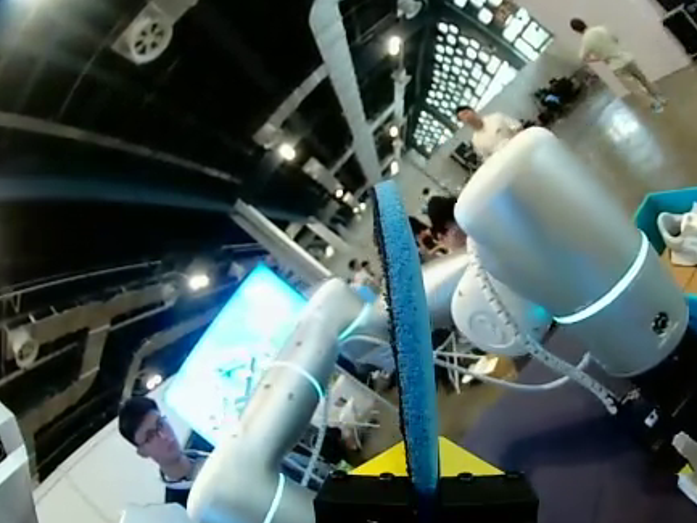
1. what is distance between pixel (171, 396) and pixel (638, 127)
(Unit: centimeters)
roughly 534.7 centimeters
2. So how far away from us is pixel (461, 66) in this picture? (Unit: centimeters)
The camera is 672.5 centimeters from pixel (461, 66).
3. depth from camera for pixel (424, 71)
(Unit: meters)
About 7.314 meters.
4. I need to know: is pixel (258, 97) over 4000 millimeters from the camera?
Yes
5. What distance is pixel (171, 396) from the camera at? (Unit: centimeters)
Depth: 169.4 centimeters.
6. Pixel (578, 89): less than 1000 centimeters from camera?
Yes
